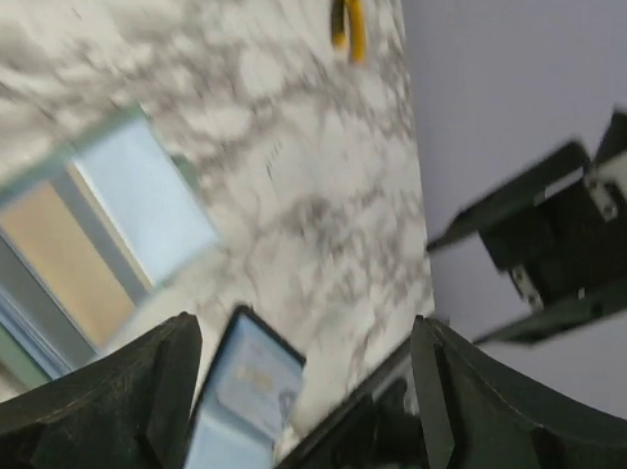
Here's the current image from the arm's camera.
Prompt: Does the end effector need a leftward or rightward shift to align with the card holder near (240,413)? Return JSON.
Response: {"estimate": "left"}

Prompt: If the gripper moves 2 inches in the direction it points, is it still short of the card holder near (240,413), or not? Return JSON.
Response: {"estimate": true}

